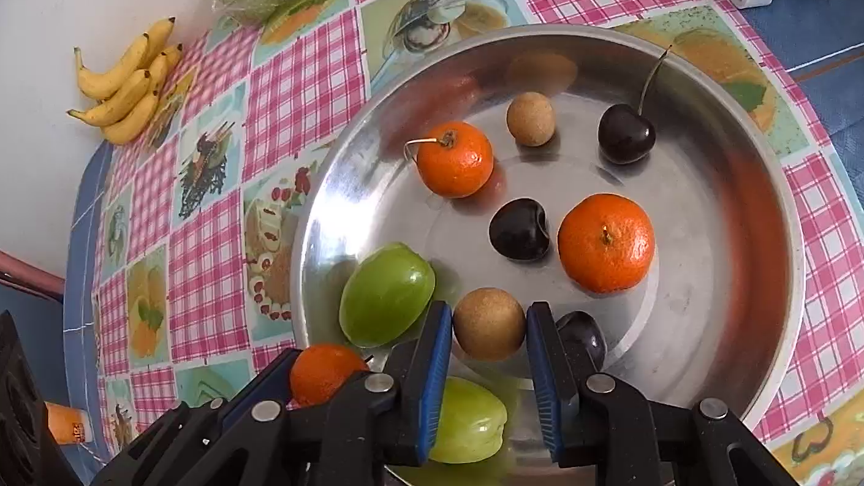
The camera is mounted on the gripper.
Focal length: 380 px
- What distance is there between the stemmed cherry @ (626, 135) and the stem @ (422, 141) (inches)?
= 3.7
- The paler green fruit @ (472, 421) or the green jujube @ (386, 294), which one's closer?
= paler green fruit
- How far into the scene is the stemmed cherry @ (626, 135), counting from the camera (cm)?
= 16.1
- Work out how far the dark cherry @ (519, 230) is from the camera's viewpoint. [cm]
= 16.0
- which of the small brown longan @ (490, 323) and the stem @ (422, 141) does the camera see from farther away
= stem
